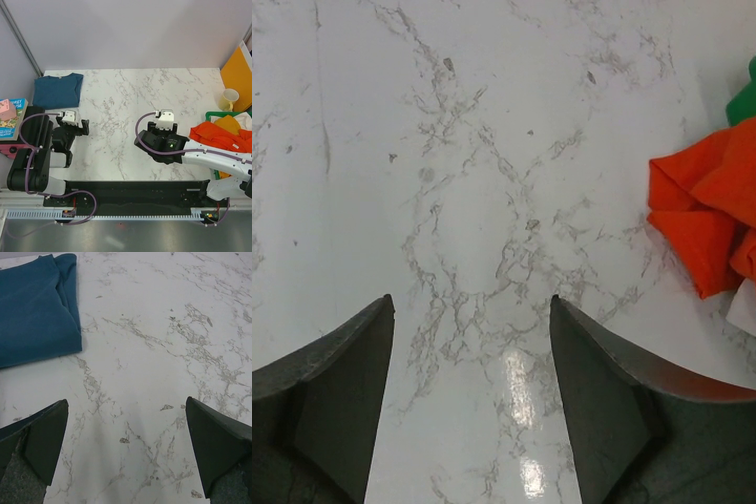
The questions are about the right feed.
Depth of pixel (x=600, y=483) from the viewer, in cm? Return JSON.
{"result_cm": 9}
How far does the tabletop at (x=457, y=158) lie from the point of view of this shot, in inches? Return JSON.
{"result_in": 13}
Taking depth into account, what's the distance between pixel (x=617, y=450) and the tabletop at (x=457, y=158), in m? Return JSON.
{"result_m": 0.29}
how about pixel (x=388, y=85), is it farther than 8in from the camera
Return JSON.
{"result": true}
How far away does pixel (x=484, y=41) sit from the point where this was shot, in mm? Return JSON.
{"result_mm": 369}
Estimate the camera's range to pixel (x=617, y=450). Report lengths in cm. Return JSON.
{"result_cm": 8}
